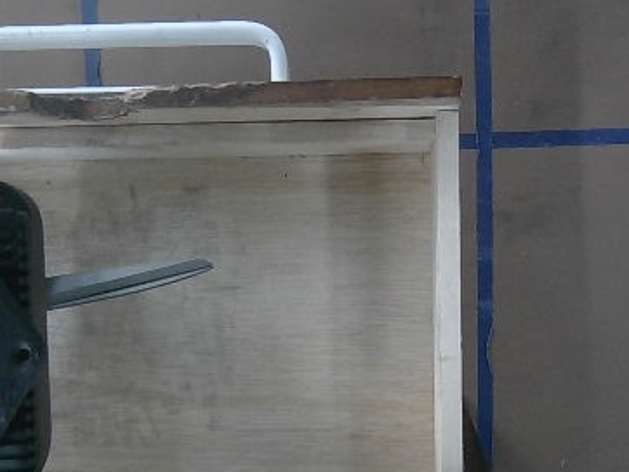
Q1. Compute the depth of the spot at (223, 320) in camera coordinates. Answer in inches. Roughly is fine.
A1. 16 inches

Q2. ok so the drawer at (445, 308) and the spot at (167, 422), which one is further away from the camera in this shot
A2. The spot at (167, 422)

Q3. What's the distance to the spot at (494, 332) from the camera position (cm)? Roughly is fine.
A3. 51 centimeters

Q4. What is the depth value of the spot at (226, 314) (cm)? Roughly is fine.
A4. 40 centimeters

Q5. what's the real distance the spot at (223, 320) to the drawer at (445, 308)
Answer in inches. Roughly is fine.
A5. 5 inches

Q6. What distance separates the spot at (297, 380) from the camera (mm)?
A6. 397 millimeters

